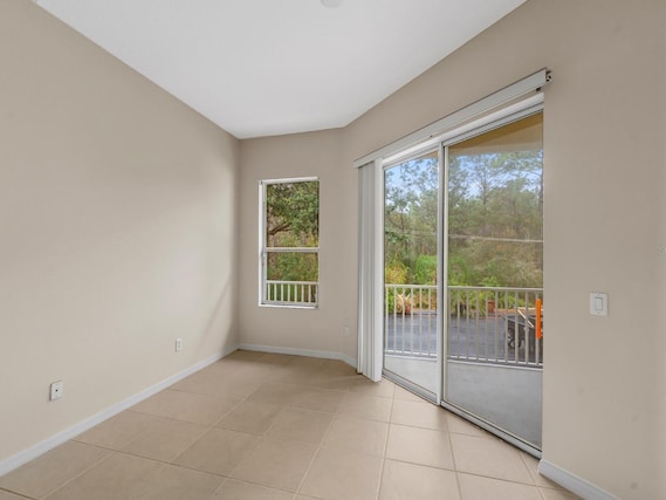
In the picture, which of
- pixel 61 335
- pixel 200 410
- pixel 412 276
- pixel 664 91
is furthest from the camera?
pixel 412 276

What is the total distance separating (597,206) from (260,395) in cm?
278

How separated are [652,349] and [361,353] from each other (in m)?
2.29

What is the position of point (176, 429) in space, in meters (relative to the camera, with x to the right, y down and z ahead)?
(-1.14, 1.31, 2.19)

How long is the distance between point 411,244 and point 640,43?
1.91m

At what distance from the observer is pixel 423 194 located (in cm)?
286

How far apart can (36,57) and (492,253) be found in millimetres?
3251

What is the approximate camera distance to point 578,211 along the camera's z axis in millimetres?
1614

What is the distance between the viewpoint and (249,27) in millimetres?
2018

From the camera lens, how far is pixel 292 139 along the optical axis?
3.89 metres

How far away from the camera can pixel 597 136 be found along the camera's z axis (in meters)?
1.54

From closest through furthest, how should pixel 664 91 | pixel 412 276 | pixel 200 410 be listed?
pixel 664 91 → pixel 200 410 → pixel 412 276

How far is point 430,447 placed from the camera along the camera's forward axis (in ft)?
6.58

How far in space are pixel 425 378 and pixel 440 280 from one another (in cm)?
110

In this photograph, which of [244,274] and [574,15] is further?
[244,274]

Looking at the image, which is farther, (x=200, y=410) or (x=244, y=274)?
(x=244, y=274)

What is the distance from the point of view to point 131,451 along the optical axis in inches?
76.0

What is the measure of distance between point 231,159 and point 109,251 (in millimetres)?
2006

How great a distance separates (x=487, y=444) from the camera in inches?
80.5

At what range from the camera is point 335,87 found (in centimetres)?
278

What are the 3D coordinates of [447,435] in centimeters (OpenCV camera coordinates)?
(81, 131, 215)

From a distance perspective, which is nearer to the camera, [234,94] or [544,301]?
[544,301]

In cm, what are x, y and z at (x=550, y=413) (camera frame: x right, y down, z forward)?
(123, 93, 174)
